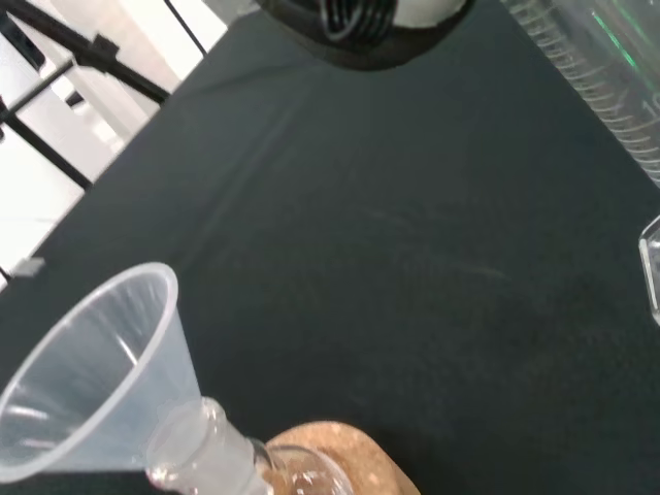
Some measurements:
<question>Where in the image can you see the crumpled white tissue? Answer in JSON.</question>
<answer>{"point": null}</answer>
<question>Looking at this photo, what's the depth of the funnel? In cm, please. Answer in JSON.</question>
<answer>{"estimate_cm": 18.4}</answer>
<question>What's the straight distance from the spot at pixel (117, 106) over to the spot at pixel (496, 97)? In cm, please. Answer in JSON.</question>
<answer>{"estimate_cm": 269.1}</answer>
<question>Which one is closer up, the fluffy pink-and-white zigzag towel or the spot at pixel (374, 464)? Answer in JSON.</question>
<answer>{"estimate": null}</answer>
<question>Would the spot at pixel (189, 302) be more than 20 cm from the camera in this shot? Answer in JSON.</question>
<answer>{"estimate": true}</answer>
